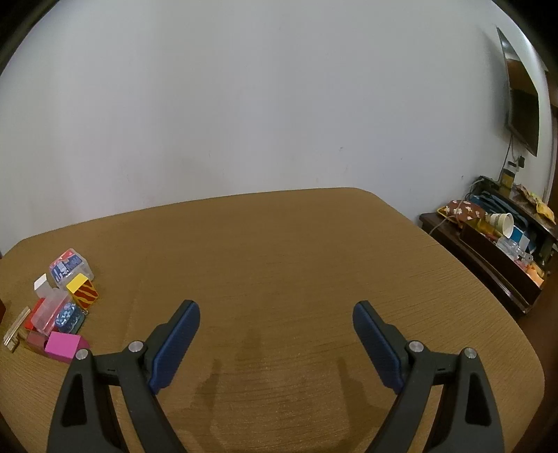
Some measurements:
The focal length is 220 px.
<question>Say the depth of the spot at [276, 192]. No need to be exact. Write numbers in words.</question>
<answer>Forty-eight centimetres</answer>
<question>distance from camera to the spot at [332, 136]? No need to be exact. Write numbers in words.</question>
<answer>Forty-four centimetres</answer>
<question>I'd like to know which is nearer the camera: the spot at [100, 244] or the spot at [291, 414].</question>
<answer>The spot at [291, 414]</answer>
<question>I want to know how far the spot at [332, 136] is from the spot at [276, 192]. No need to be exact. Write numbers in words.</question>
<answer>Nineteen centimetres</answer>
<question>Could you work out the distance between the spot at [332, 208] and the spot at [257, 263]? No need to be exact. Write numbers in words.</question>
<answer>Twenty-three centimetres</answer>
